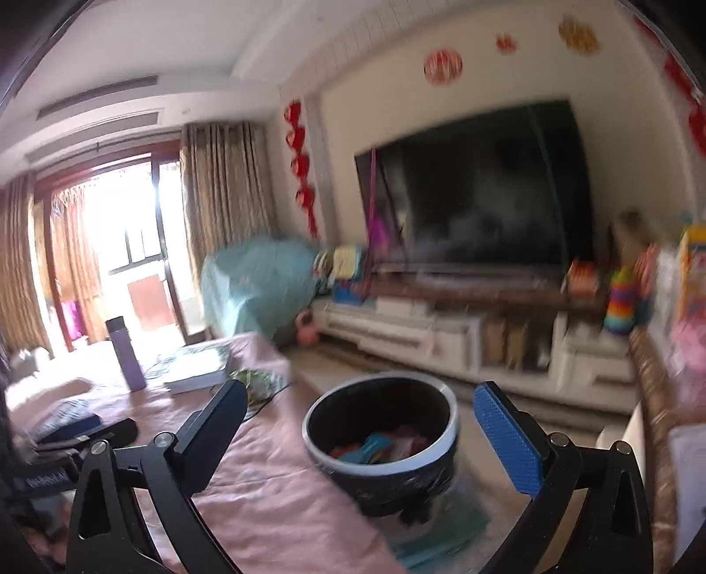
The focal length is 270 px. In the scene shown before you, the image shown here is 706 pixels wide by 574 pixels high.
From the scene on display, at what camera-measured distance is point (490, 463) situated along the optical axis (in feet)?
2.232

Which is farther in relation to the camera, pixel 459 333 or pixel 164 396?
pixel 459 333

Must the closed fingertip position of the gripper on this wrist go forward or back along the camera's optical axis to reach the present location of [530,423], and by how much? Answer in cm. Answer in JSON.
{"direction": "back", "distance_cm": 5.7}

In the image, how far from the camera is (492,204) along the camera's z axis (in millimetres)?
1006

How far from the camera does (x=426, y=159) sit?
1165mm

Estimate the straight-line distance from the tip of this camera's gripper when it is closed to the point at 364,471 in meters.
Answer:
0.178

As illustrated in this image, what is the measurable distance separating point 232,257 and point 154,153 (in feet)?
5.029

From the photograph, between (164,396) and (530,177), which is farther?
(530,177)

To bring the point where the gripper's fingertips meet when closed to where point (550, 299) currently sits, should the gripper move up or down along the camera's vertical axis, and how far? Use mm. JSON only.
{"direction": "up", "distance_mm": 50}

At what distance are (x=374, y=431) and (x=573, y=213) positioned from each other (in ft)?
3.295

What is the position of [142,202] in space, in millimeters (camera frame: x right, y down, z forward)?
(-2882, -1339, 2595)

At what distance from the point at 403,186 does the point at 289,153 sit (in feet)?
4.879

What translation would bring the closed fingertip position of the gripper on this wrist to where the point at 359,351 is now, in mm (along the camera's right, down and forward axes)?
(7, 276, 1599)

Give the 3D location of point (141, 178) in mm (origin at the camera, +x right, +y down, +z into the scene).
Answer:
(-2481, -1429, 2114)

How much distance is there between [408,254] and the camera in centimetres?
145.0

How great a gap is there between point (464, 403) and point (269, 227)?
2.489 metres

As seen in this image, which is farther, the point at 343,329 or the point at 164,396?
the point at 343,329

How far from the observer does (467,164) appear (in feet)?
3.340

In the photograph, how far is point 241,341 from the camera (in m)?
0.748

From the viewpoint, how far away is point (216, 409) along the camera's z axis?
0.083 m

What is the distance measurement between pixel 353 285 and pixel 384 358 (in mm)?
463

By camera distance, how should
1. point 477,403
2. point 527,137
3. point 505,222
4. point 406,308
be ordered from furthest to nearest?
1. point 406,308
2. point 505,222
3. point 527,137
4. point 477,403

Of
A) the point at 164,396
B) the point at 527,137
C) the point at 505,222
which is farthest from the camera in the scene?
the point at 505,222

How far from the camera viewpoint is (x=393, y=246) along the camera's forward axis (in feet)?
4.942

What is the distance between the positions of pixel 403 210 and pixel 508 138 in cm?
68.0

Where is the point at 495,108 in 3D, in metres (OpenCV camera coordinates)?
(0.574, -0.812, 0.807)

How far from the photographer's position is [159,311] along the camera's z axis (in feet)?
9.805
